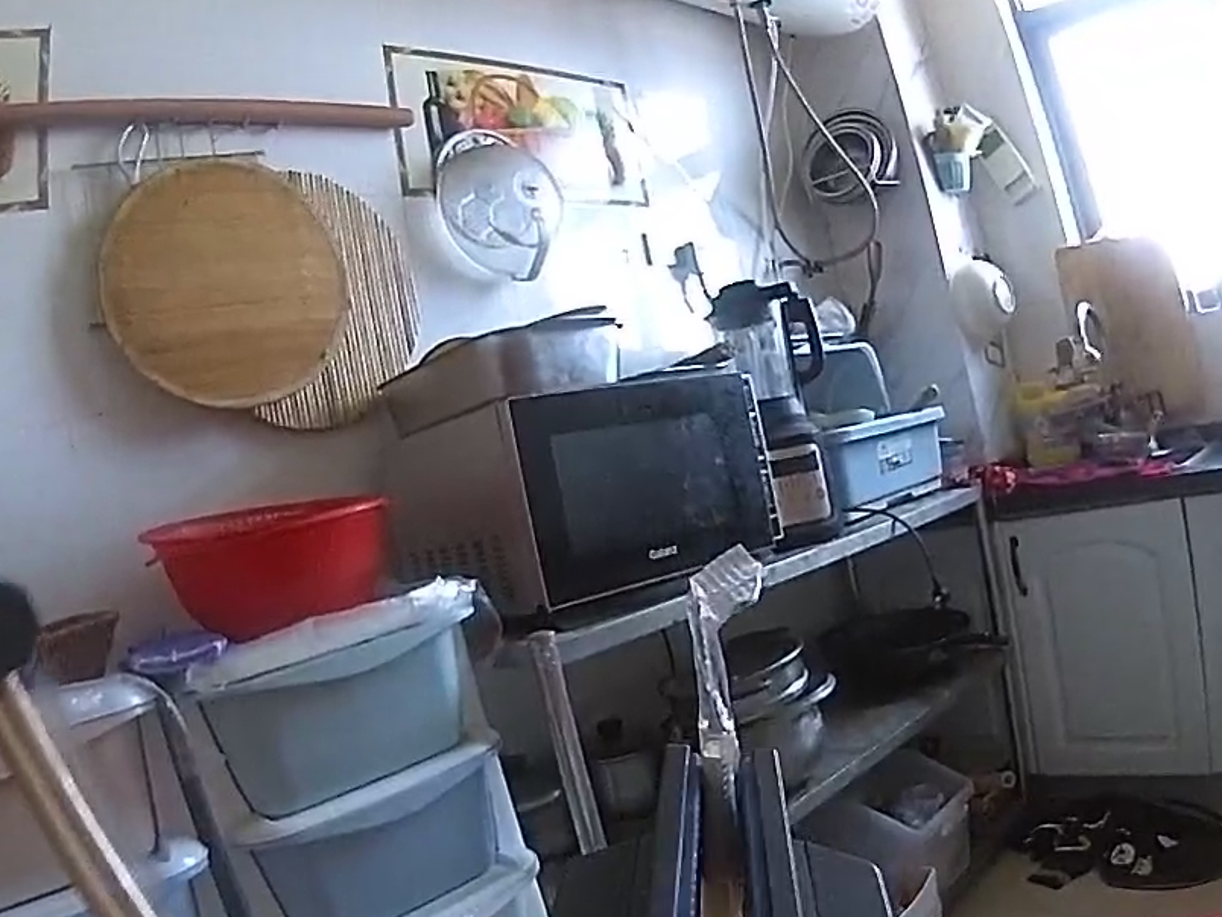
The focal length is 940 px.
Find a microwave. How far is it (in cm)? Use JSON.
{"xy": [595, 491], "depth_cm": 114.2}
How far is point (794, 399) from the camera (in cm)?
153.2
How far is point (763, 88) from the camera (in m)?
1.974
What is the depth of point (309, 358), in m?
1.205
